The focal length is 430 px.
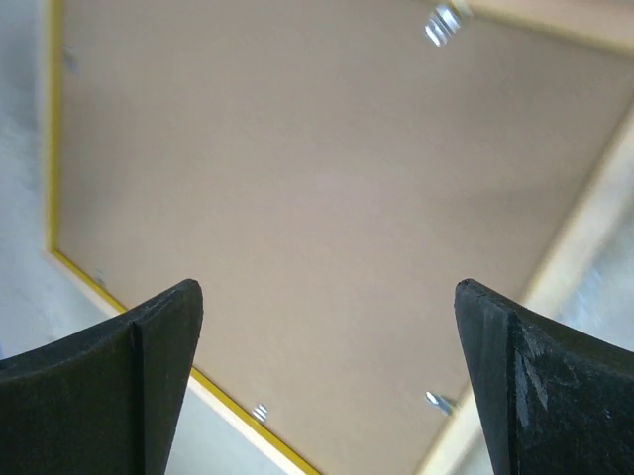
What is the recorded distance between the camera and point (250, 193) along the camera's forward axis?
11.82 inches

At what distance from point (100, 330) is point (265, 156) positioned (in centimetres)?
20.1

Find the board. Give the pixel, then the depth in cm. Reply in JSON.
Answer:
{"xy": [301, 168], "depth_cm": 27.1}

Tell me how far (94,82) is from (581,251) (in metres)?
0.385

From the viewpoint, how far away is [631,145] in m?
0.173

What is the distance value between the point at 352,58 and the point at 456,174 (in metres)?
0.086

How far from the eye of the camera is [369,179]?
0.246 m

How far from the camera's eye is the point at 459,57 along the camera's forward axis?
0.671ft

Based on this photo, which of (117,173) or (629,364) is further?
(117,173)

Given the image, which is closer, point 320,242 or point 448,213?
point 448,213

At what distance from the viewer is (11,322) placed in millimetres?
608

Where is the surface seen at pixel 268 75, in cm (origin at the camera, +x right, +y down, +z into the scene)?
(-3.0, -10.0, 26.9)

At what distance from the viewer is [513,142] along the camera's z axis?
7.83 inches

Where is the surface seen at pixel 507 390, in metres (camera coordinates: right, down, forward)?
(0.047, 0.038, 0.104)

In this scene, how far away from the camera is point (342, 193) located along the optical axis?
0.848 feet

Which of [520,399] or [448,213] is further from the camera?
[448,213]

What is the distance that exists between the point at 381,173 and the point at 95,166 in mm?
289

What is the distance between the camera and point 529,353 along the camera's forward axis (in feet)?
0.303
